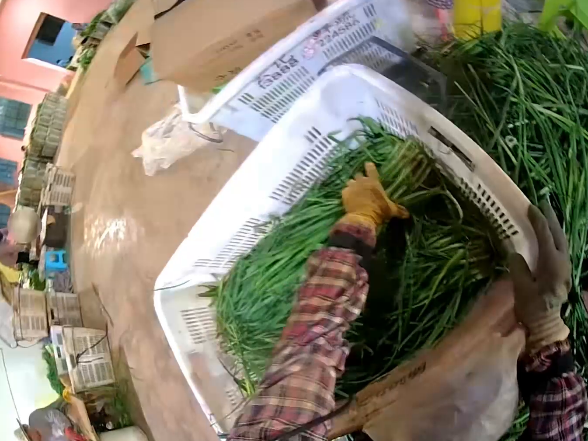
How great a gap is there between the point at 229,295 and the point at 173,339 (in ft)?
0.564

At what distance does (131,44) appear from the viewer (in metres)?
1.662

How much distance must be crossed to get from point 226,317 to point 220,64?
1.965 feet

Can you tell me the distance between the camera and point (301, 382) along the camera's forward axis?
0.713ft

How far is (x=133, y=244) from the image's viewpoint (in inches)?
49.31

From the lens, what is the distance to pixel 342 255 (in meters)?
0.331

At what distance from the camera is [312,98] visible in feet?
1.400

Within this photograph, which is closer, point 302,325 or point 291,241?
point 302,325

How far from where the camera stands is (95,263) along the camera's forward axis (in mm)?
1507

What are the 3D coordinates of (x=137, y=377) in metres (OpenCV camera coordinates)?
(-0.858, 0.876, 1.122)

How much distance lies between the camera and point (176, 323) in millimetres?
548

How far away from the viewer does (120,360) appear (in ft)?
3.998

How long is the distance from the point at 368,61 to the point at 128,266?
1.456 meters

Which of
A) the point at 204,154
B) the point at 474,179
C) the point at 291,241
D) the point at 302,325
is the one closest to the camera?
the point at 302,325

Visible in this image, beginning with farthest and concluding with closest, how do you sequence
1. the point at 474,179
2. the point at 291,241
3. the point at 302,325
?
the point at 291,241 → the point at 474,179 → the point at 302,325

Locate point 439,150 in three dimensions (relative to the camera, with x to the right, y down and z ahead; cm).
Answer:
(23.2, -11.1, 37.2)

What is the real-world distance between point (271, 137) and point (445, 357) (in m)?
0.437

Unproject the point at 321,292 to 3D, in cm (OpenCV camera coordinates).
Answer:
(3.2, 8.2, 30.3)

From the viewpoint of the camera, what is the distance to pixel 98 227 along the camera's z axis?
1536mm

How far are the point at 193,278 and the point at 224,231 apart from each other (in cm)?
13.8

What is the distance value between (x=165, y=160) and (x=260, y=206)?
0.762 meters

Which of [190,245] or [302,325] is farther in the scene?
[190,245]

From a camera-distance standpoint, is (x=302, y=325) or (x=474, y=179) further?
(x=474, y=179)
